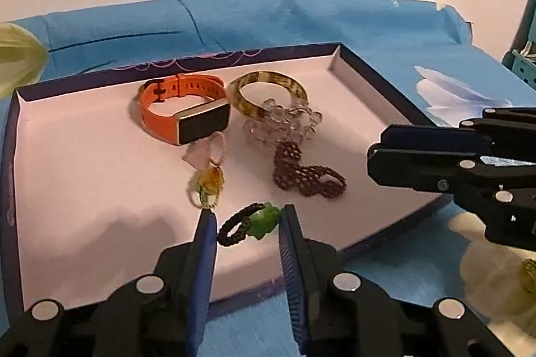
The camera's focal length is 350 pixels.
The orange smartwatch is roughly 6.0 cm across.
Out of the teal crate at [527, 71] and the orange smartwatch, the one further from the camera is the teal crate.
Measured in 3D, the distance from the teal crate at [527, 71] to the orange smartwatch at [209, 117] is 99.4 cm.
